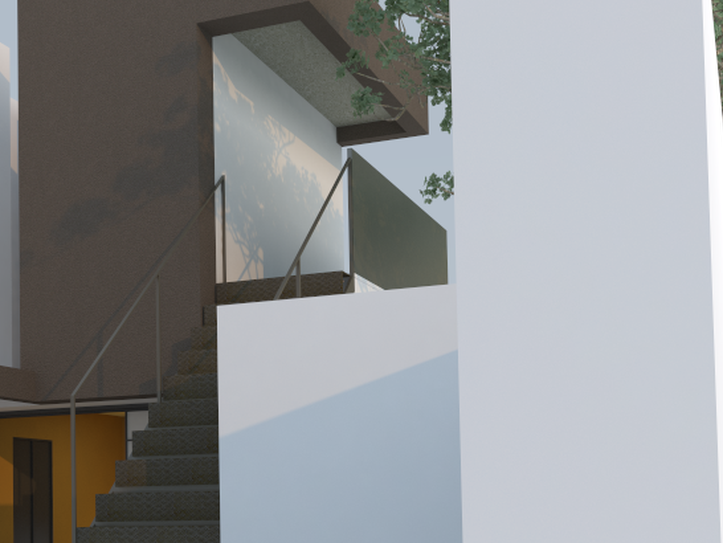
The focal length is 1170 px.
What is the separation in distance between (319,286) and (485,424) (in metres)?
7.14

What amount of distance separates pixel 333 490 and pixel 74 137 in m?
4.85

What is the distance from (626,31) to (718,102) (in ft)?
3.81

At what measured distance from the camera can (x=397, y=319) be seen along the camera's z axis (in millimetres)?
6702

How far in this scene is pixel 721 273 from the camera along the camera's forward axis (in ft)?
9.86

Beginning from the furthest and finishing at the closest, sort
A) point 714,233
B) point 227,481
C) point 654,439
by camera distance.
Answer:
point 227,481, point 714,233, point 654,439

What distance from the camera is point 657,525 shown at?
2.23 m

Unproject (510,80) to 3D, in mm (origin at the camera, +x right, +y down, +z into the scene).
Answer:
(296, -377, 2481)

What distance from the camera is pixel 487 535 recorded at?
2320mm

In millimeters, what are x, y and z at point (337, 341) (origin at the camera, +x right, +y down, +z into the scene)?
(-141, 400, 6796)

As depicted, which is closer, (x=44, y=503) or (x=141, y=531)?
(x=141, y=531)

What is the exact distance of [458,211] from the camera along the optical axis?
8.09 ft

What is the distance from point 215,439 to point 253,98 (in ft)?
13.4

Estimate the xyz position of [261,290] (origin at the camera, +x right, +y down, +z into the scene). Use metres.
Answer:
(-0.82, 0.15, 9.63)

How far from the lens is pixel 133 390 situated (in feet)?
31.4

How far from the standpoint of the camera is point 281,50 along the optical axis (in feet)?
36.4

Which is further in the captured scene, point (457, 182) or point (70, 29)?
point (70, 29)

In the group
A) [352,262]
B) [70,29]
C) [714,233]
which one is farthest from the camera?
[70,29]

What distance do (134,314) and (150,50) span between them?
221cm

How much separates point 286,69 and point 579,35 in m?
9.26

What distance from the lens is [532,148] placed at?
244 cm

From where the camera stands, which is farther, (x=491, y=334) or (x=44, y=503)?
(x=44, y=503)

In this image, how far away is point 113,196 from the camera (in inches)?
391
